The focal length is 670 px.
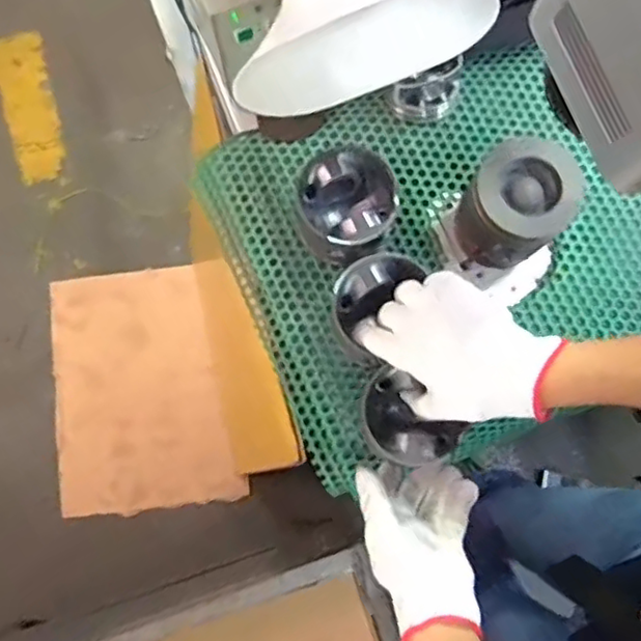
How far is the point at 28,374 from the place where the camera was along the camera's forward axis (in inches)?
64.68

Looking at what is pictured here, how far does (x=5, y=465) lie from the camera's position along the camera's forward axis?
1614mm

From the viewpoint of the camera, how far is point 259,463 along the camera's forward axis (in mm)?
1341

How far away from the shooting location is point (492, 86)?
2.244 feet

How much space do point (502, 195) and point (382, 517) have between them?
28.5 centimetres

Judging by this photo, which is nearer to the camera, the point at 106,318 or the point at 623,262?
the point at 623,262

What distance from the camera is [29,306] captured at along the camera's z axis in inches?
64.38

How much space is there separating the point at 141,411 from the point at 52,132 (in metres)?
0.660

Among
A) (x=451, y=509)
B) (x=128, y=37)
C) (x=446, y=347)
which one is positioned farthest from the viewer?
(x=128, y=37)

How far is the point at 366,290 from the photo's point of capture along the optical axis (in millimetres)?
576

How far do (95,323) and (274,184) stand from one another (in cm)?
90.1

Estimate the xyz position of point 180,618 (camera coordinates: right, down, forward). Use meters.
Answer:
(-0.140, 0.299, 0.672)

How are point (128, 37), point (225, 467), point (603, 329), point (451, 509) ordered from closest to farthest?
point (451, 509) → point (603, 329) → point (225, 467) → point (128, 37)

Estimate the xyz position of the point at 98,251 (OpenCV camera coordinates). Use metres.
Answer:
(-0.496, -0.154, 1.496)

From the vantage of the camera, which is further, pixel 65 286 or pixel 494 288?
pixel 65 286

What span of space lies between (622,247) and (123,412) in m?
1.071

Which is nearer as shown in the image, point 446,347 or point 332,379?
point 446,347

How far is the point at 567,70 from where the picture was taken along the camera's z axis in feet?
1.119

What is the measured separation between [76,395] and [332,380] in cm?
93.7

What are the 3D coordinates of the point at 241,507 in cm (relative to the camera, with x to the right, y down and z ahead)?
(-15.8, 37.3, 133.6)

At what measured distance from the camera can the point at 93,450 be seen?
1.380m

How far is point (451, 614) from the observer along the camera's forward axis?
0.477 meters

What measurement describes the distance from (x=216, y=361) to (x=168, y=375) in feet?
0.405
